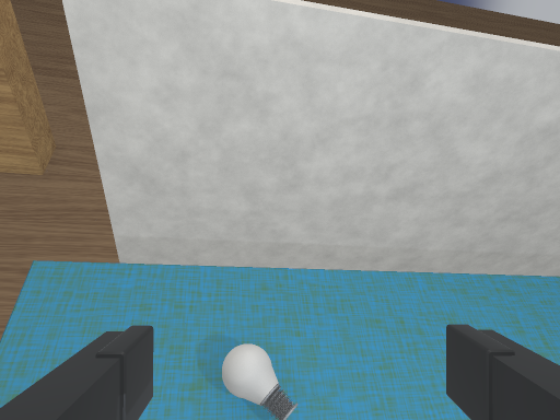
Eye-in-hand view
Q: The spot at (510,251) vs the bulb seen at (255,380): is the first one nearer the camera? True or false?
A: false
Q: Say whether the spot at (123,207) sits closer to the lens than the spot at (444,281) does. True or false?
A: false
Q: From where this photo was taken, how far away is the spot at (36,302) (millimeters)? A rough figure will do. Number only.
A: 394
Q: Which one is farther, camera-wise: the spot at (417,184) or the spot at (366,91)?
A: spot at (417,184)
